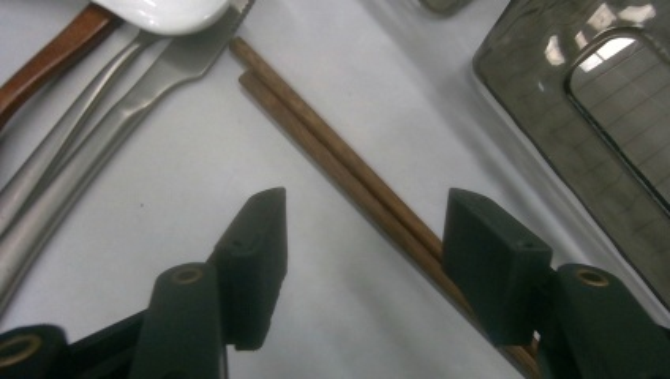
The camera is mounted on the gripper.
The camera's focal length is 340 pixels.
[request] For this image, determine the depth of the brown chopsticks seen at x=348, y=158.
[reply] 5.6 in.
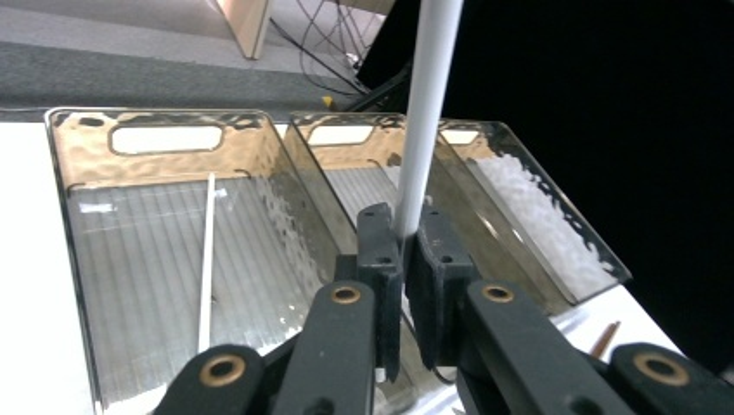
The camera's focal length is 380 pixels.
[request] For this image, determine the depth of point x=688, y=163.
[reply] 29.1 in.
